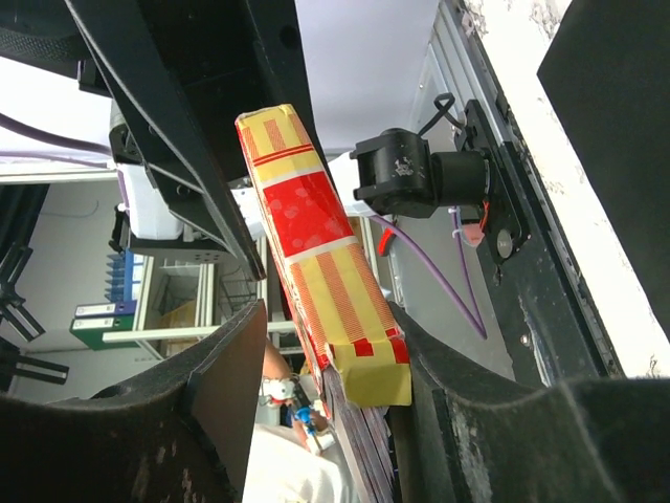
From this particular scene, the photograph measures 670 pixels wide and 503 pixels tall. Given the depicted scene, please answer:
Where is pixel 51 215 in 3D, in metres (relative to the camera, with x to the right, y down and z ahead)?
(-1.949, -0.266, 2.758)

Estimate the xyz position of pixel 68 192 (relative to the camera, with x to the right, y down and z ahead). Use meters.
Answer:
(-1.897, -0.437, 2.854)

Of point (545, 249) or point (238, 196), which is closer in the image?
point (545, 249)

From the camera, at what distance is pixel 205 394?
81 millimetres

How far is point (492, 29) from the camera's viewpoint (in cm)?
44.4

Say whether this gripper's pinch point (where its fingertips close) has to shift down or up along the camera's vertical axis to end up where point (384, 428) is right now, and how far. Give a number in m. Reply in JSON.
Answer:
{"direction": "down", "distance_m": 0.023}

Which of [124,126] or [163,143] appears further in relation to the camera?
[124,126]

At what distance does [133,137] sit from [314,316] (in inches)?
4.95

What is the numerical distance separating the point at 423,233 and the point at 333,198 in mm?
635

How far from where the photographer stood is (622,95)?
0.275 m

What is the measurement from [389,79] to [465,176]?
0.328 metres

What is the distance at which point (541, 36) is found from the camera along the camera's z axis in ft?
1.175

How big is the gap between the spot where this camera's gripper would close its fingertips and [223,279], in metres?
2.287

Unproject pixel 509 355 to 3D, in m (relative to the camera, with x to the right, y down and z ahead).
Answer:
(0.188, 0.111, 0.449)

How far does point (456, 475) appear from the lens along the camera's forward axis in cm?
6.2

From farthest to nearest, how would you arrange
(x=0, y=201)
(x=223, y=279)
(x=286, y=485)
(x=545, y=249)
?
1. (x=0, y=201)
2. (x=223, y=279)
3. (x=286, y=485)
4. (x=545, y=249)

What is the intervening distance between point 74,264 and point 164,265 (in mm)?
711

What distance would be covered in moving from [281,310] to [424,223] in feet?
5.684

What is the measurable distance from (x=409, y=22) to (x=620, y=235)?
0.473 metres

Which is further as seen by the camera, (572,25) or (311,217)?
(572,25)

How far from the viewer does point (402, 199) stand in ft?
1.403

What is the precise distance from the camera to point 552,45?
346 mm

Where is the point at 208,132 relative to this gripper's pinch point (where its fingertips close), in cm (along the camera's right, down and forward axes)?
(-5.3, -7.5, 3.7)

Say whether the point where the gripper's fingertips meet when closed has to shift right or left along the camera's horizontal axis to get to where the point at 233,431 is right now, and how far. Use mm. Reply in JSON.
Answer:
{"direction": "left", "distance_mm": 20}

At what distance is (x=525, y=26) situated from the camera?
383mm

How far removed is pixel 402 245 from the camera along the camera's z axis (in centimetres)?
88.4

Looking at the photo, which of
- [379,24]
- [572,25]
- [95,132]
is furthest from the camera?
[95,132]
